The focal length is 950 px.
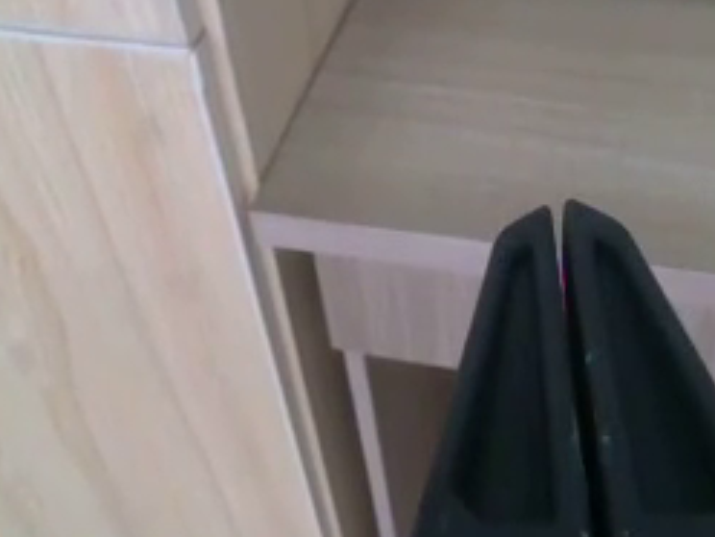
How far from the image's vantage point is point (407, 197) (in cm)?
50.9

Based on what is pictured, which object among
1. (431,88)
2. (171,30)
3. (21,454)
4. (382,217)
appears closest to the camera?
(171,30)

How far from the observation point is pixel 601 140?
1.725 feet

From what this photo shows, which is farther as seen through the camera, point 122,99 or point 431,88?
point 431,88

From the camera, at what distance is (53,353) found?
0.651m

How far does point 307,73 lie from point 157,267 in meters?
0.144

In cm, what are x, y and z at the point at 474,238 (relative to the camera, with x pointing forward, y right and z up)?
(48.4, 6.2, 1.5)

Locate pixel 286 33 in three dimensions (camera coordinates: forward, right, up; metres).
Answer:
(0.530, -0.038, 0.131)

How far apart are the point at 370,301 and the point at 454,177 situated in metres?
0.090

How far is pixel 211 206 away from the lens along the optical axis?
51.1cm

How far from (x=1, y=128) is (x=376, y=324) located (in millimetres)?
229

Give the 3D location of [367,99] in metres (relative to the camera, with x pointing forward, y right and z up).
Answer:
(0.562, 0.008, 0.100)

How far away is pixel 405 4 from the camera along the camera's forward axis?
618mm

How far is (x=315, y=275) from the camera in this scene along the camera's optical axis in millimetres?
591

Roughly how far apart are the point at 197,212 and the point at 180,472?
29.1 centimetres

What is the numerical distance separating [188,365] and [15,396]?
162mm

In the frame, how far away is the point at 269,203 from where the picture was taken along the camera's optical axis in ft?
1.687

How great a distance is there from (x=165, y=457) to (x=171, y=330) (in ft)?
0.540

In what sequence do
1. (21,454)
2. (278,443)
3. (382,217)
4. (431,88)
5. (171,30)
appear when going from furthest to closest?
(21,454) > (278,443) > (431,88) > (382,217) > (171,30)

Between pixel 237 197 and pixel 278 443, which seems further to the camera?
pixel 278 443

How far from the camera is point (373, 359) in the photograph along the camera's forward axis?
0.635 metres

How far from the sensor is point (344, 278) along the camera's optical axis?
21.23 inches

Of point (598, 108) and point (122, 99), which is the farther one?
point (598, 108)
